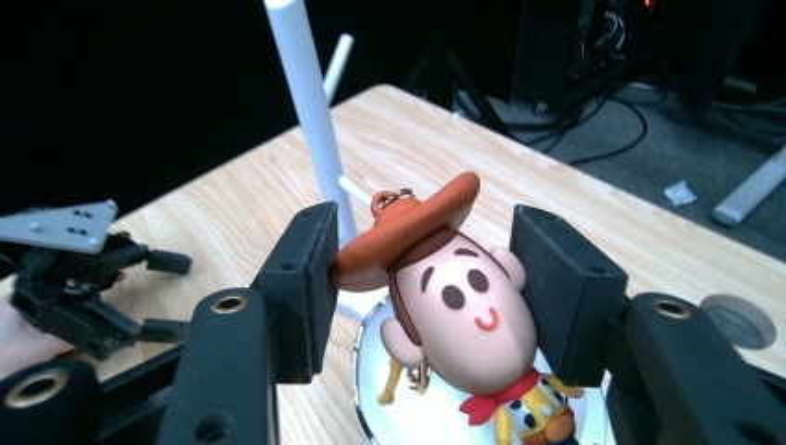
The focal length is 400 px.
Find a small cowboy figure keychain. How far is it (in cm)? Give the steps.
Location: (460, 327)
Edge pixels: (394, 358), (520, 296)
Size in pixels = √((520 - 394)² + (358 - 296)²) = 140 px
Physical size ≈ 3.2 cm
Depth = focal length · physical size / size in pixels = 400 · 3.2 / 140 = 9.1 cm
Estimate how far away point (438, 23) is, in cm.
132.3
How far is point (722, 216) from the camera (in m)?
1.132
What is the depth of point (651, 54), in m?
1.578
